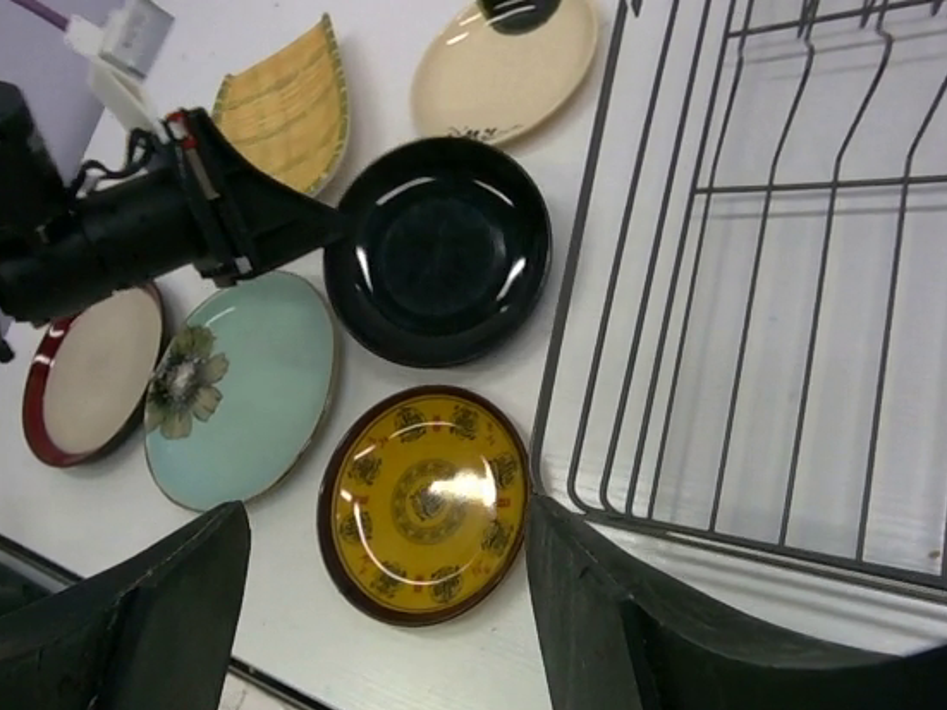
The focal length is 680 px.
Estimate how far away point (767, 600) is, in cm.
32.3
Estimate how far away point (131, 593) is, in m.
0.090
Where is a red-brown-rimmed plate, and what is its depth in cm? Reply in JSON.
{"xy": [90, 370], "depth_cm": 66.8}
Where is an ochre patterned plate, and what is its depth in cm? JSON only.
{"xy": [425, 504], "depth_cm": 43.2}
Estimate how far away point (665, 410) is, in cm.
37.5
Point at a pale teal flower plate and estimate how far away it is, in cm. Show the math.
Pixel: (244, 387)
Edge pixels: (175, 501), (307, 281)
Span in pixels = √((307 - 175)² + (501 - 281)²) = 257 px
Real span ≈ 20.0 cm
Distance = focal length × real span / span in pixels = 680 × 20.0 / 257 = 52.9 cm
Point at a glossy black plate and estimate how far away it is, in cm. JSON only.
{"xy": [442, 250], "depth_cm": 44.6}
